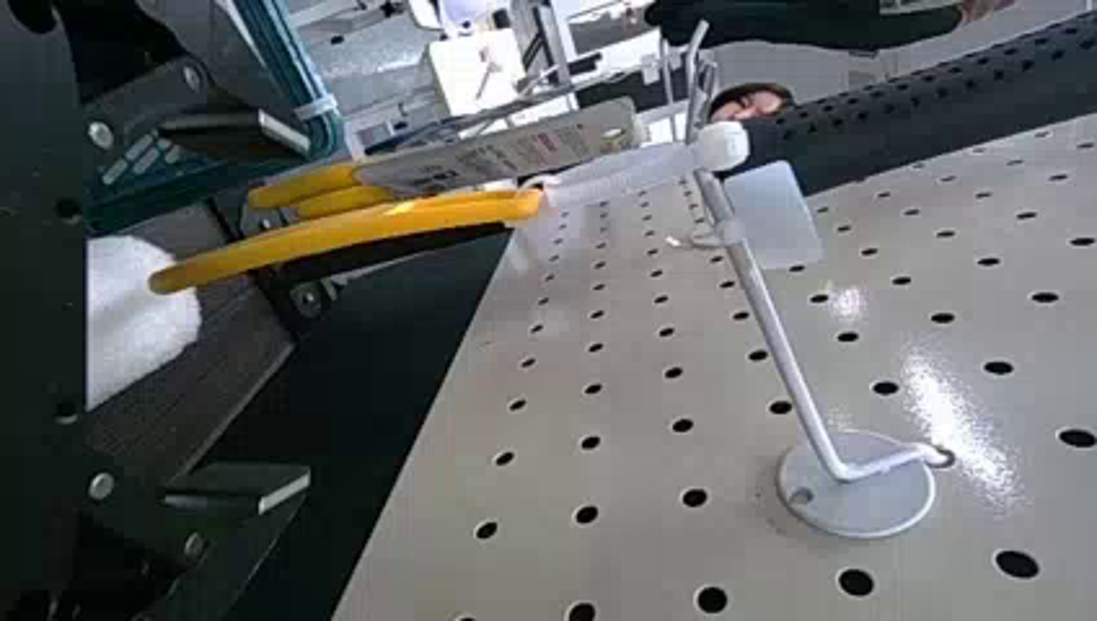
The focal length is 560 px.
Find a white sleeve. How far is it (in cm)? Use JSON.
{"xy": [128, 322], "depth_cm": 14.5}
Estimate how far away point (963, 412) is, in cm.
14.2
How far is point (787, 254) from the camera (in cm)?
10.4
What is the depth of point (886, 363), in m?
0.167
